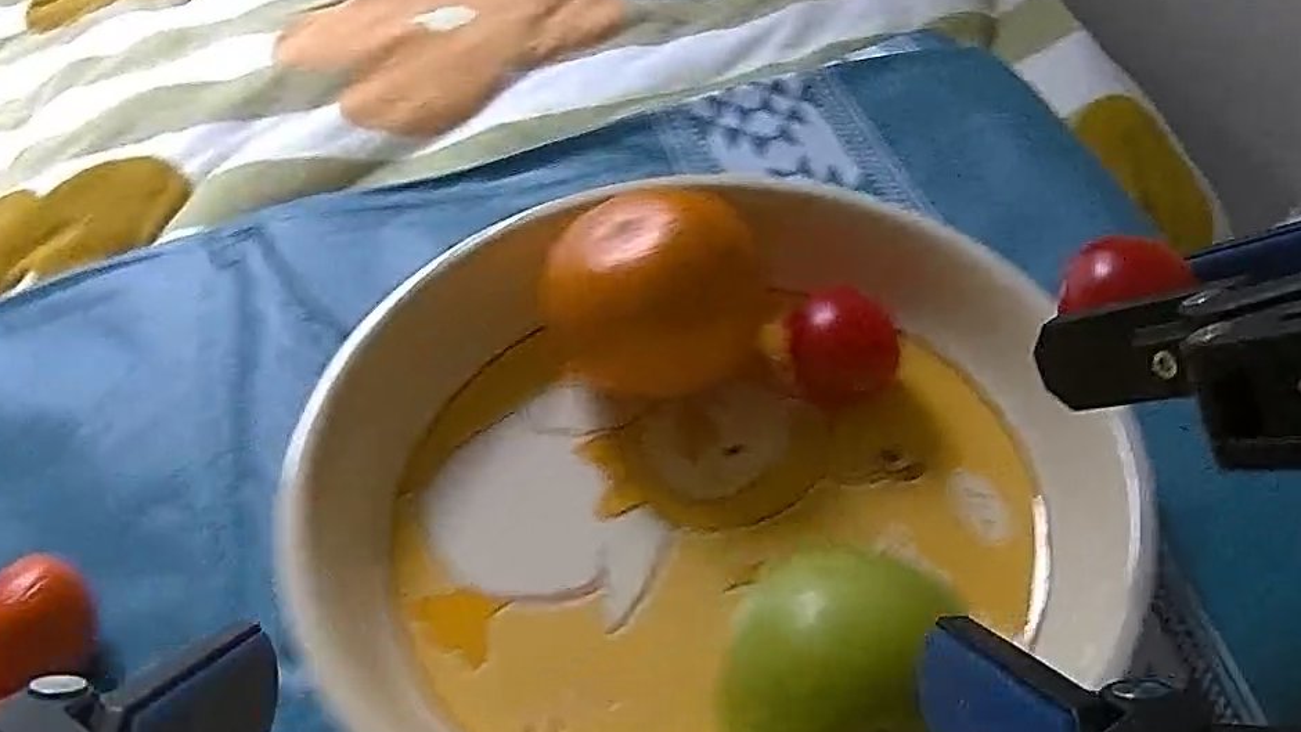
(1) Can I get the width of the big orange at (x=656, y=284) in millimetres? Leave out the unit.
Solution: 58
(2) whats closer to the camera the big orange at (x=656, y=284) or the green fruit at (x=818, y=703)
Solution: green fruit
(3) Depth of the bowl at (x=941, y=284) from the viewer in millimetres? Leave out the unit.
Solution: 274
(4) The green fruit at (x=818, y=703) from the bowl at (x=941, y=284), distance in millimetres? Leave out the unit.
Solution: 143
